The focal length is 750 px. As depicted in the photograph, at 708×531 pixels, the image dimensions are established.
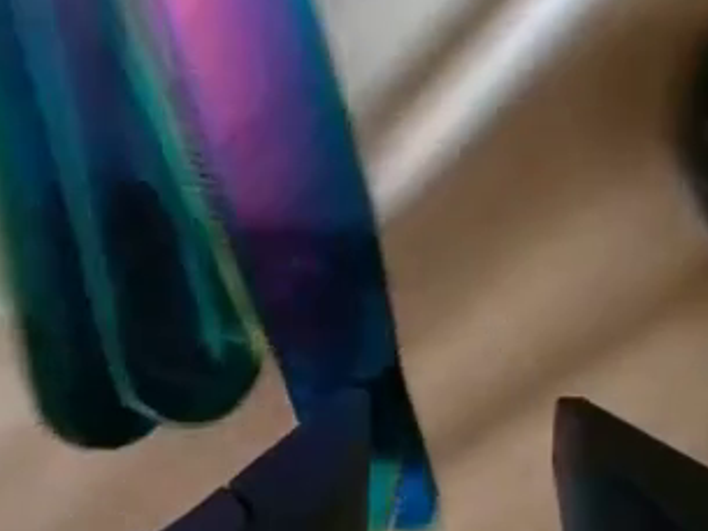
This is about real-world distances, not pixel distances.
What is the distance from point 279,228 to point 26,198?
0.037 metres

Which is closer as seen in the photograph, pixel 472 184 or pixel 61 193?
pixel 61 193

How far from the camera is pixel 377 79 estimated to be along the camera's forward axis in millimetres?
178

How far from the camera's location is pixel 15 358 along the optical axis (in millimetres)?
205

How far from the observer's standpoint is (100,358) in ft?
0.366

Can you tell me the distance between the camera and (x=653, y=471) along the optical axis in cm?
7.6

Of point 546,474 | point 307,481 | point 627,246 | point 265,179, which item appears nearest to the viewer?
point 307,481

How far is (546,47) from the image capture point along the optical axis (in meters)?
0.178

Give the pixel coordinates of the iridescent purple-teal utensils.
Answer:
(200, 186)

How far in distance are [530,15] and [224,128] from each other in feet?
0.328

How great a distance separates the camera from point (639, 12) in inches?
6.91

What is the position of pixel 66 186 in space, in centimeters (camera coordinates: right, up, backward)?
(-4.1, 1.1, -11.0)

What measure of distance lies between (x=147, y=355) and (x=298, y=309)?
24 mm

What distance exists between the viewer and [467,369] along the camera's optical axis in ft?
0.716

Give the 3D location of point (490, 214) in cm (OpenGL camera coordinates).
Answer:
(3.6, 1.3, -19.6)

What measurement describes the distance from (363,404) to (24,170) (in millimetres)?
59

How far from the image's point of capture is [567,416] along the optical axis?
97mm

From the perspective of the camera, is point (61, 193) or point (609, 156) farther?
point (609, 156)
